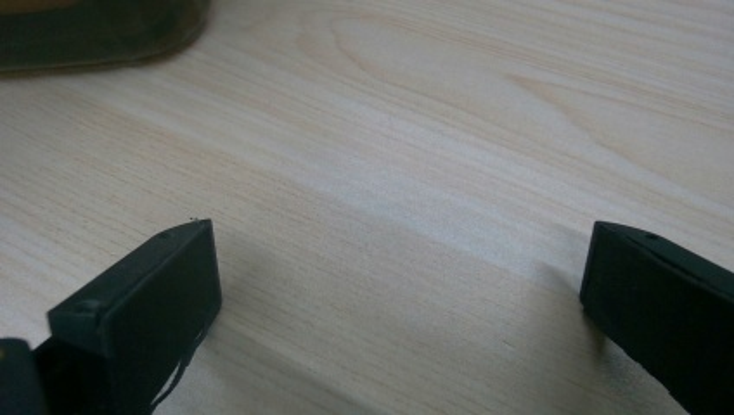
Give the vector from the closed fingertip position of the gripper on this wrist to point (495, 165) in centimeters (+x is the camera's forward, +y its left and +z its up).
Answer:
(0.6, -3.2, 2.0)

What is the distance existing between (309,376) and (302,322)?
0.043ft

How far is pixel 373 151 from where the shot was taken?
0.121m

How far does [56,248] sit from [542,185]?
0.144 m

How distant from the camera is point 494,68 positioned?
137mm

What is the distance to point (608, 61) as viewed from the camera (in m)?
0.139

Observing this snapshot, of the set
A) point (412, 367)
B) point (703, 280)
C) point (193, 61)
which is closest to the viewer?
point (703, 280)

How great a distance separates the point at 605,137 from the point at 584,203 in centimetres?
2.8

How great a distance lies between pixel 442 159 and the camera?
120 mm

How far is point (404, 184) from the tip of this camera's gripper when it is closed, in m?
0.014

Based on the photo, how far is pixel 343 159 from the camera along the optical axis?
12.0cm

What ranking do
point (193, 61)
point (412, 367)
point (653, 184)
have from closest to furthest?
point (412, 367), point (653, 184), point (193, 61)

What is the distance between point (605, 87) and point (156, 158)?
15.5 cm

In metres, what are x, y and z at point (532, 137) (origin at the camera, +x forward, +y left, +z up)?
(0.124, -0.055, 0.023)

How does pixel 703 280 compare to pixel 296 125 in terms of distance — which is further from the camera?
pixel 296 125

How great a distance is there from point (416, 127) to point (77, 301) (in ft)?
0.331

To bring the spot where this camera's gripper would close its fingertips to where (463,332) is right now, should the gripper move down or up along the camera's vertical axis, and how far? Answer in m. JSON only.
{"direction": "down", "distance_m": 0.026}

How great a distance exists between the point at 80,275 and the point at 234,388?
0.180ft

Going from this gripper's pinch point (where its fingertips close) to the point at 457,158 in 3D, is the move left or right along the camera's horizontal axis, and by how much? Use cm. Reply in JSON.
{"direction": "right", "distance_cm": 2.0}

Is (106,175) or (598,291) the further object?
(106,175)

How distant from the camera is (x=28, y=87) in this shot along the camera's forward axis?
13.4 centimetres

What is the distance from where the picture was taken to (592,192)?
0.114 metres

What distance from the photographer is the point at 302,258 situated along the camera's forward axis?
0.105 m

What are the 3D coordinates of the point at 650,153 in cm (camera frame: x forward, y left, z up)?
(12.0, -9.1, 1.7)

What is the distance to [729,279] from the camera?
0.200 ft

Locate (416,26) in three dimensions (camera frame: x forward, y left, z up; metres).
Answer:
(0.148, -0.020, 0.071)

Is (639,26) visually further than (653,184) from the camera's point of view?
Yes
